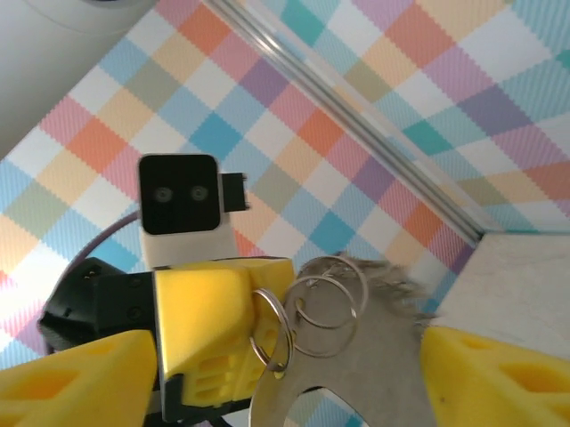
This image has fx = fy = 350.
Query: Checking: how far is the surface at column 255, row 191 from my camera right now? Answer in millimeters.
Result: Approximately 793 millimeters
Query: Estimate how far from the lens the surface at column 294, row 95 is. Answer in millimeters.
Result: Approximately 821 millimeters
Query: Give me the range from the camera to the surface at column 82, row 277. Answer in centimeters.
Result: Approximately 22.8 centimeters
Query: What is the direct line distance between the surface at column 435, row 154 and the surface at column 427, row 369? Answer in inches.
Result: Approximately 29.8 inches
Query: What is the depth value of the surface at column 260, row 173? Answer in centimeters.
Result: Approximately 79.7 centimeters
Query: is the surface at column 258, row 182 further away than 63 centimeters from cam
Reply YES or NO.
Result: YES
